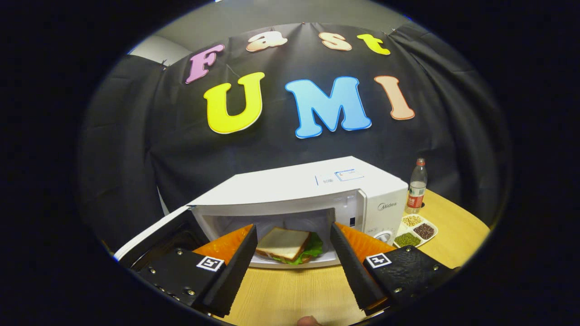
Operator: Distance of pixel column 361, row 127 from the lens in cm?
Robot: Pixel column 361, row 127 lies at roughly 56.8cm from the camera.
Operator: closest to cam between the sandwich at column 290, row 246 and pixel column 355, row 102?
Robot: Of the sandwich at column 290, row 246 and pixel column 355, row 102, the one in front from the camera's view is the sandwich at column 290, row 246.
Operator: the camera and pixel column 223, row 63 less than 40cm apart?
Robot: no
Operator: depth check: pixel column 371, row 256 beyond pixel column 268, row 82?
Robot: no
Operator: Please tell me whether pixel column 235, row 130 or pixel column 378, row 202 is farther from the camera.
Robot: In terms of distance to the camera, between pixel column 235, row 130 and pixel column 378, row 202 the larger belongs to pixel column 235, row 130.
Operator: distance the sandwich at column 290, row 246 and pixel column 235, row 130
(Unit: cm)
Robot: Going straight from the sandwich at column 290, row 246 to pixel column 235, row 130 covers 55.3cm.
